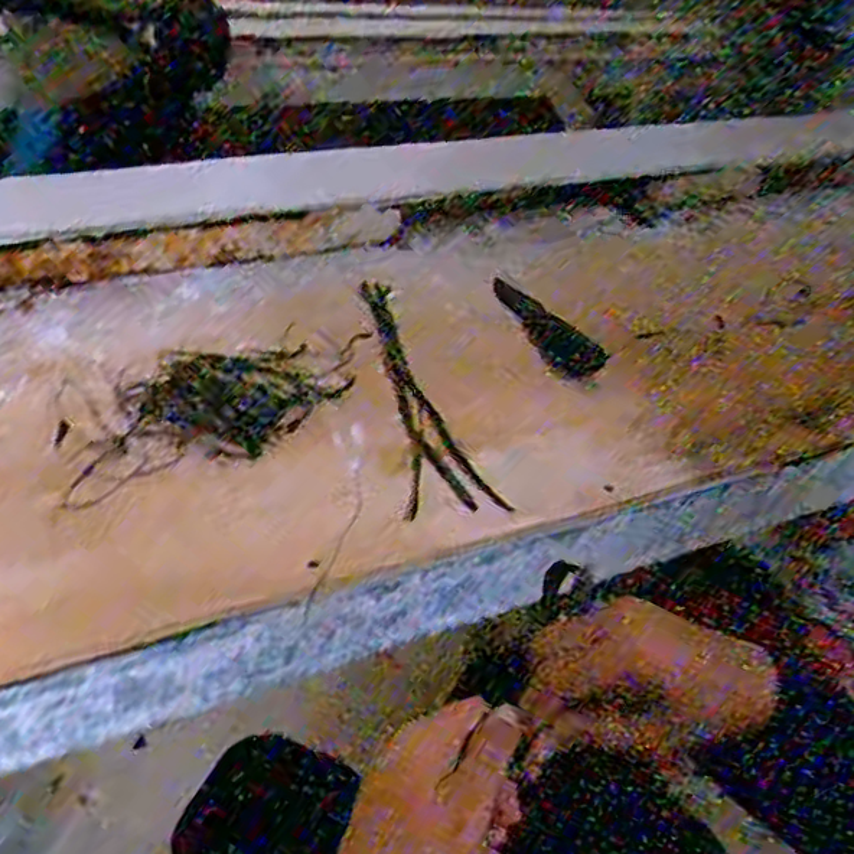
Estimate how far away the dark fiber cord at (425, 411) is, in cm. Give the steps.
Opposite edges: (373, 281), (503, 510)
True size ≈ 23.0 cm
Size in the image = √((503 − 373)² + (510 − 281)²) = 263 px
Focal length ≈ 830 px
Distance = focal length × true size / size in the image = 830 × 23.0 / 263 = 72.6 cm
